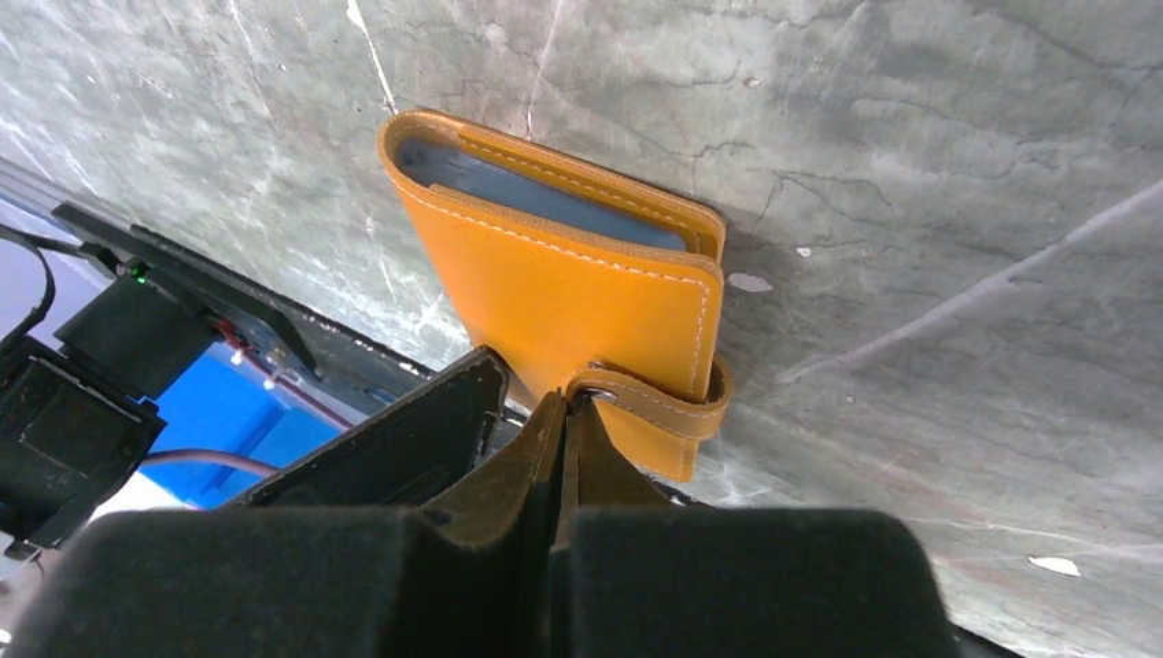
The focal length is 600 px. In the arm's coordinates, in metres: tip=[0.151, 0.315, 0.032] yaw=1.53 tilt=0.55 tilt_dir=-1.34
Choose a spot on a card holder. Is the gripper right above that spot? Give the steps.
Card holder: pixel (575, 254)
Spot straight below the gripper: (585, 377)
Gap right in the picture ≈ -0.001 m
Gap up in the picture ≈ 0.051 m
Picture right, in the arm's axes = (cos(yaw), sin(yaw)) = (cos(1.53), sin(1.53)) = (0.041, 0.999)
Picture up, in the arm's axes = (-sin(yaw), cos(yaw)) = (-0.999, 0.041)
Move = gap right × picture right + gap up × picture up = -0.001 × (0.041, 0.999) + 0.051 × (-0.999, 0.041) = (-0.051, 0.001) m
Goal = tip + move = (0.151, 0.315) + (-0.051, 0.001) = (0.100, 0.316) m
Distance to move = √((-0.051)² + 0.001²) = 0.051 m
Lined up (within 0.02 m)? 0.051 ≥ 0.02, so no
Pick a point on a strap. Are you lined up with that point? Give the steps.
Strap: pixel (689, 418)
Spot straight below the gripper: (585, 377)
Gap right in the picture ≈ 0.028 m
Gap up in the picture ≈ 0.016 m (measured in the arm's xy plane; from this camera angle, the point appears below the landing spot)
Picture right, in the arm's axes = (cos(yaw), sin(yaw)) = (cos(1.53), sin(1.53)) = (0.041, 0.999)
Picture up, in the arm's axes = (-sin(yaw), cos(yaw)) = (-0.999, 0.041)
Move = gap right × picture right + gap up × picture up = 0.028 × (0.041, 0.999) + 0.016 × (-0.999, 0.041) = (-0.015, 0.029) m
Goal = tip + move = (0.151, 0.315) + (-0.015, 0.029) = (0.136, 0.344) m
Distance to move = √((-0.015)² + 0.029²) = 0.033 m
Lined up (within 0.02 m)? 0.033 ≥ 0.02, so no
